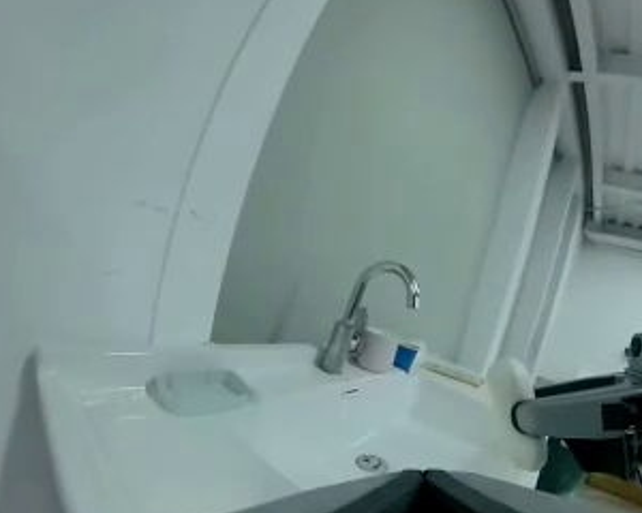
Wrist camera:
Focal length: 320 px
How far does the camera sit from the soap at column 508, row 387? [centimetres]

19.5

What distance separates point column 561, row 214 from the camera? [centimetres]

250.8

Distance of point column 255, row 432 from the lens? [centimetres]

44.0

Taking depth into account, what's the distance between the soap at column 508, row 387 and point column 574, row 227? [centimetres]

394.3

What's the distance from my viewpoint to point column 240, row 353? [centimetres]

56.7

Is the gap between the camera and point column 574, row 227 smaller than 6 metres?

Yep.

